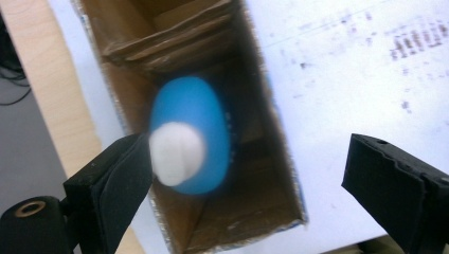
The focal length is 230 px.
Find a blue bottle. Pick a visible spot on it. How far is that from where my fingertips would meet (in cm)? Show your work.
Where the fingertips would meet: at (244, 142), depth ≈ 11.4 cm
Blue bottle: at (189, 130), depth ≈ 12.8 cm
Forward = object depth - fingertip depth = 12.8 - 11.4 = 1.4 cm
Right of the fingertips ≈ -2.9 cm
Down from the fingertips ≈ -0.6 cm
Straight-line distance = sqrt(forward^2 + right^2 + down^2) = sqrt(1.4^2 + (-2.9)^2 + (-0.6)^2) = 3.3 cm
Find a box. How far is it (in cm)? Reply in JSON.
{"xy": [162, 39], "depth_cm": 16.9}
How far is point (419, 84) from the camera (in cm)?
29.8
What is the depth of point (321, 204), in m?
0.317
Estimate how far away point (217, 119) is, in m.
0.156
